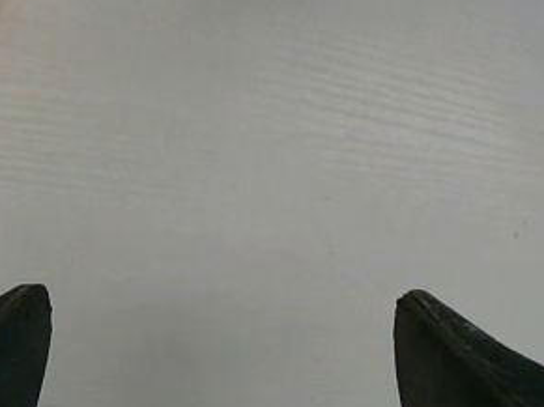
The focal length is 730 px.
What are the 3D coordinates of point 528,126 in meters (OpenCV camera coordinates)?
(0.126, -0.038, 0.367)

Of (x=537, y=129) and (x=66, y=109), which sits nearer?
(x=66, y=109)

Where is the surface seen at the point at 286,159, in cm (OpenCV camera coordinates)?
(0.7, -2.0, 33.4)

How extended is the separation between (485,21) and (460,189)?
0.264ft

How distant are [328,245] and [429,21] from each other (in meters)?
0.11

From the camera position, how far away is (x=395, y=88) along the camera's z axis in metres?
0.34

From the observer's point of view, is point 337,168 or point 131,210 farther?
point 337,168

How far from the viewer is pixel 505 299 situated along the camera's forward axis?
1.252ft

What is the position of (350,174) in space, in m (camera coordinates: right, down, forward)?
(0.036, -0.013, 0.344)

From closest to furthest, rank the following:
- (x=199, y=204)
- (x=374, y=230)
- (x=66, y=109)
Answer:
(x=66, y=109), (x=199, y=204), (x=374, y=230)

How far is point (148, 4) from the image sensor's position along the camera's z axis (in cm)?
30.4

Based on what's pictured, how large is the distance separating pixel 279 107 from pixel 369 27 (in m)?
0.06

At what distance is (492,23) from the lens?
351mm

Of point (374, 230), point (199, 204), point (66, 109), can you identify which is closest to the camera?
point (66, 109)

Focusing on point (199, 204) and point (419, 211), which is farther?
point (419, 211)

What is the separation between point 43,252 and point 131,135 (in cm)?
6.3

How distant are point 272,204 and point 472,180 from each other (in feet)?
0.34

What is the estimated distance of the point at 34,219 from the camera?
12.02 inches

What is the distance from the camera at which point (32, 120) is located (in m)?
0.30

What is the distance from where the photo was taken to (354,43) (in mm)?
333

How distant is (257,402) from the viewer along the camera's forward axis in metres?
0.35

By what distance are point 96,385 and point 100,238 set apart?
0.07 metres

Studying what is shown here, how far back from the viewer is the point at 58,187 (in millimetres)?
306
